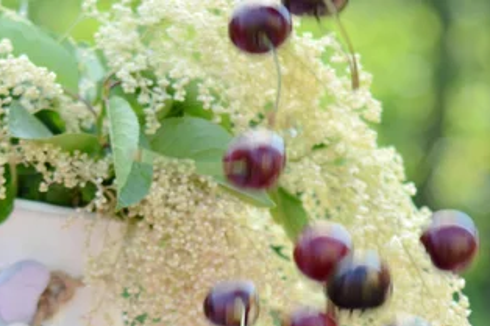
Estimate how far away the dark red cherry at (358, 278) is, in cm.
101.2
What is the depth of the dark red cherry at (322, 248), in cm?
103.1
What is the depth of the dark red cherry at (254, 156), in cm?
103.7
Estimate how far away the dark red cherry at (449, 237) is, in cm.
105.9
